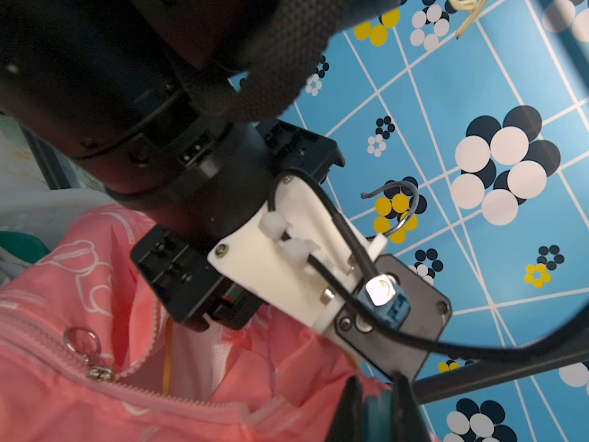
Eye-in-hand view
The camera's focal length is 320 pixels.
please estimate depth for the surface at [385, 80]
Approx. 54.8 cm

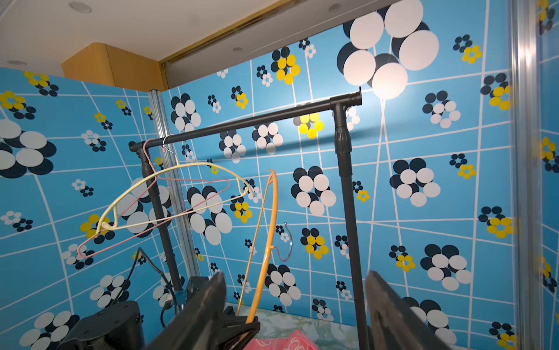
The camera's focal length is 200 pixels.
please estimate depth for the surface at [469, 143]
Approx. 51.7 cm

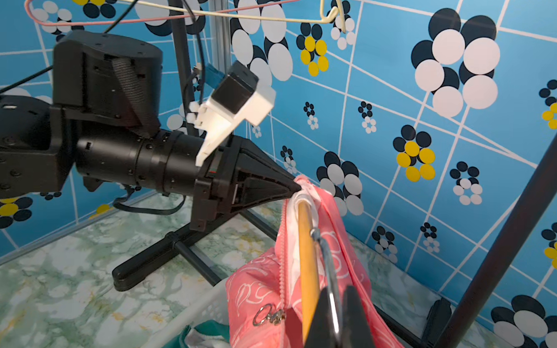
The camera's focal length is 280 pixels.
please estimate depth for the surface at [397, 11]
Approx. 47.1 cm

